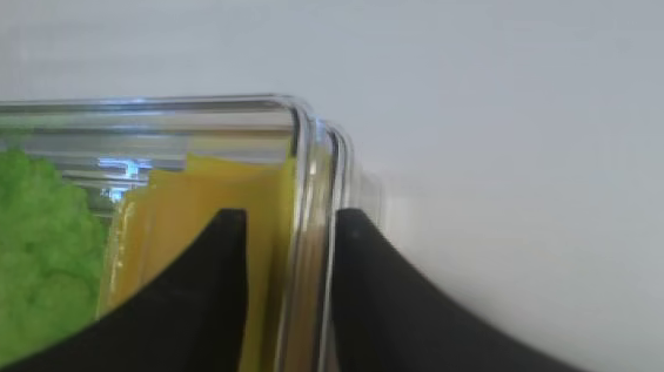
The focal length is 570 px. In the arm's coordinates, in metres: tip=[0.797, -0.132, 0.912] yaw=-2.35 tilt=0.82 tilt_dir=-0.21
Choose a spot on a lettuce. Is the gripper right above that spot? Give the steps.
Lettuce: at (9, 239)
Where the gripper would land: (300, 252)
Error right in the image ≈ -0.136 m
Error up in the image ≈ 0.012 m
Image right, in the arm's axes = (cos(yaw), sin(yaw)) = (cos(-2.35), sin(-2.35)) = (-0.703, -0.711)
Image up, in the arm's axes = (-sin(yaw), cos(yaw)) = (0.711, -0.703)
Move = error right × image right + error up × image up = -0.136 × (-0.703, -0.711) + 0.012 × (0.711, -0.703) = (0.104, 0.088) m
Goal = tip + move = (0.797, -0.132) + (0.104, 0.088) = (0.901, -0.044) m
Distance to move = √(0.104² + 0.088²) = 0.136 m
Lined up (within 0.02 m)? 0.136 ≥ 0.02, so no
